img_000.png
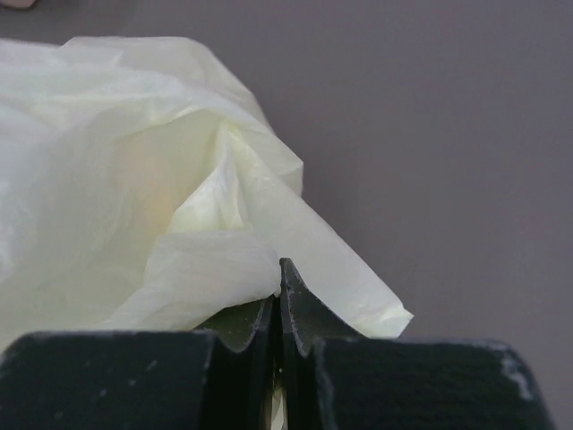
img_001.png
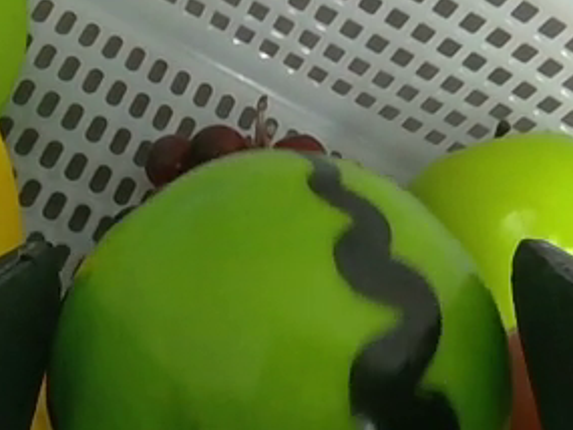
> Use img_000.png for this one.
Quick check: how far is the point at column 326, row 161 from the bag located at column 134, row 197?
202 mm
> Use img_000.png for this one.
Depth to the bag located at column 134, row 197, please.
246 mm
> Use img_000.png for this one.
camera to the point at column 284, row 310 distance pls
93 mm
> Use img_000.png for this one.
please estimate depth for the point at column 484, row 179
401 mm
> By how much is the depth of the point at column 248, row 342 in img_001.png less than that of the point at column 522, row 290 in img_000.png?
265 mm
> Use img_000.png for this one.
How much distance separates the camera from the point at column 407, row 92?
411 mm
